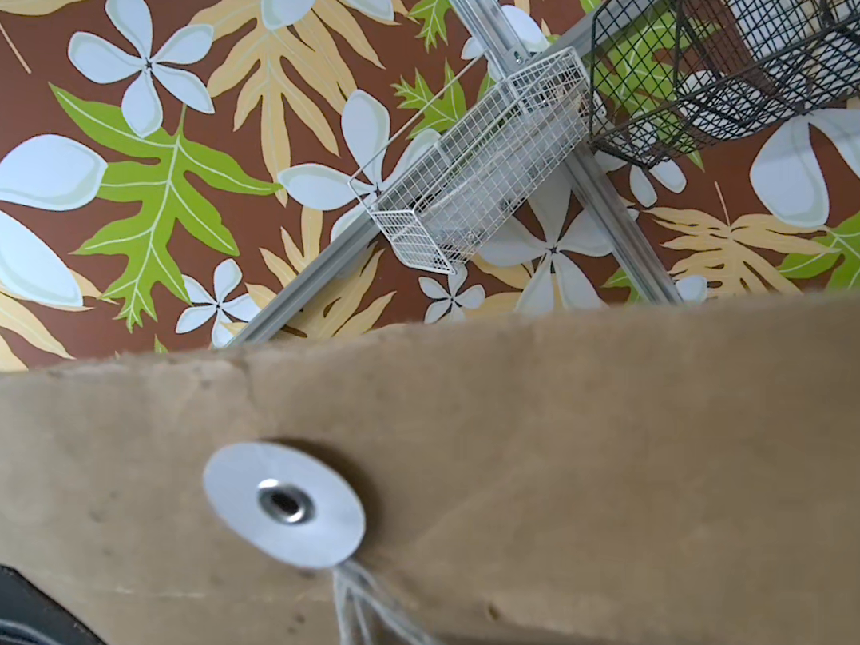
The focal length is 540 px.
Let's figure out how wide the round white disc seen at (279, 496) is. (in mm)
26
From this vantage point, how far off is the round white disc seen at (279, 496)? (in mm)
84
